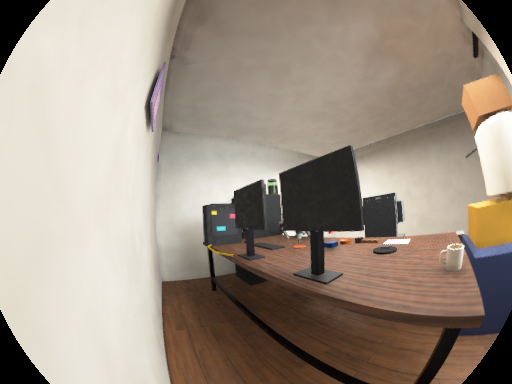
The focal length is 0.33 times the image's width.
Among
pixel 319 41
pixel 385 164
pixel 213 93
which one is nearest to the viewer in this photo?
pixel 319 41

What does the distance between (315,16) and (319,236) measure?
179.2 centimetres

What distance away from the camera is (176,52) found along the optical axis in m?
1.187

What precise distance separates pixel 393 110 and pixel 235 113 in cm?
288.4

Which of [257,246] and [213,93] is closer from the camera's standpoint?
[257,246]

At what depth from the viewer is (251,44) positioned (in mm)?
1242

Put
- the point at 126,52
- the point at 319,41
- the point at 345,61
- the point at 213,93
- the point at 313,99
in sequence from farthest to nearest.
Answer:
the point at 313,99, the point at 213,93, the point at 345,61, the point at 319,41, the point at 126,52

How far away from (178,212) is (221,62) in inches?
92.36

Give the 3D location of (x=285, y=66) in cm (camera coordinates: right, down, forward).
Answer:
(34.0, -144.5, 156.3)

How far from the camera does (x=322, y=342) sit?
88.2 centimetres

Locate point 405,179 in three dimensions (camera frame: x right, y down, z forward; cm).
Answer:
(351.0, -29.3, 288.7)

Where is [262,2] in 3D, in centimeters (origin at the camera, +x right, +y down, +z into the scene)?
(5.3, -155.0, 75.5)

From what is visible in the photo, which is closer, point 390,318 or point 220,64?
point 390,318

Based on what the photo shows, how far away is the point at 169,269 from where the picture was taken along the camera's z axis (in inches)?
94.92

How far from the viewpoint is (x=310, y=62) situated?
1.471m

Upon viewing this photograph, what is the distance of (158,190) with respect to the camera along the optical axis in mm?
2552

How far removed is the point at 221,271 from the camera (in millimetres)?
2862

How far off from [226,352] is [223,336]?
0.225 meters

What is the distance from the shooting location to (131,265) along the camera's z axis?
0.601m

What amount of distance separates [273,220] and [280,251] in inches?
50.29

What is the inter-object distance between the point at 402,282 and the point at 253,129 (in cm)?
314.6

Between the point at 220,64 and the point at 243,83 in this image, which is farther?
the point at 243,83

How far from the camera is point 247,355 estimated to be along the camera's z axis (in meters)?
0.836
